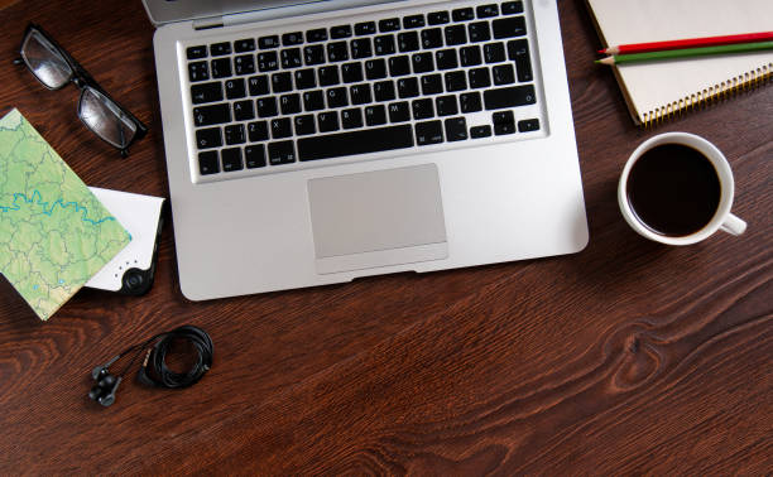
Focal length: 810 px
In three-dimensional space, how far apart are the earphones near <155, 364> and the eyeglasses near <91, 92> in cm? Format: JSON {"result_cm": 23.3}
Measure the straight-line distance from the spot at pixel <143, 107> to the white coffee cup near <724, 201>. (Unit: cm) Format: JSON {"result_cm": 47.3}
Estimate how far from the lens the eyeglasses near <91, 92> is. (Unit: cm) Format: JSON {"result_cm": 68.1}
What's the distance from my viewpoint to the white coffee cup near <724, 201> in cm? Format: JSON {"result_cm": 60.5}
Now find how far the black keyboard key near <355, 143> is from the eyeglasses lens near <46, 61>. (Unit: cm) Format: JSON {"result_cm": 27.2}
